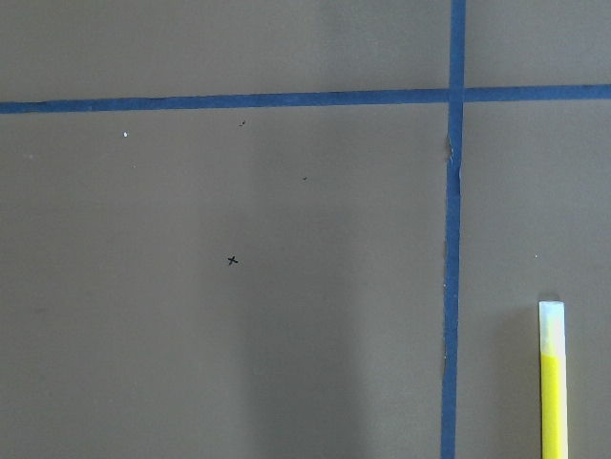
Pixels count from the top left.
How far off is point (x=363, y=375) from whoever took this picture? 33.3 cm.
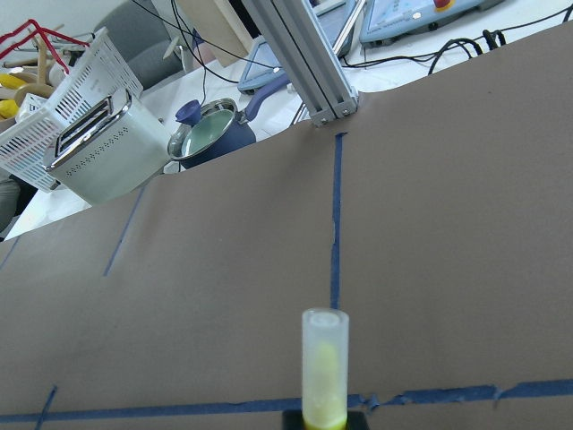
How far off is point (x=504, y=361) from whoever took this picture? 29.6 cm.
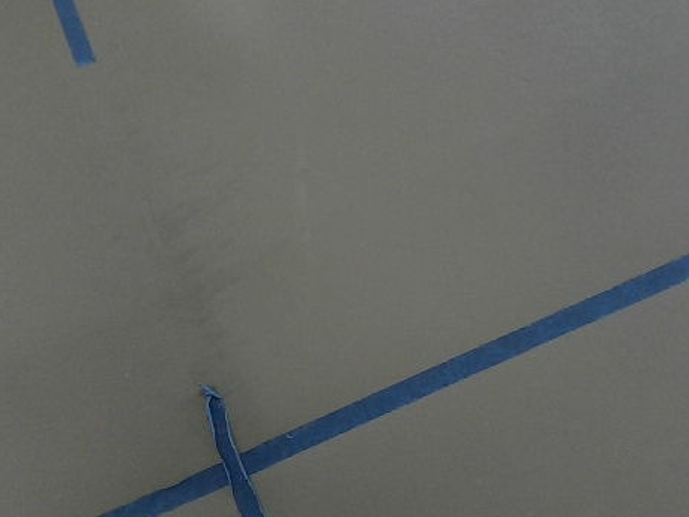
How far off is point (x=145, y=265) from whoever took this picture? 32.2 cm.
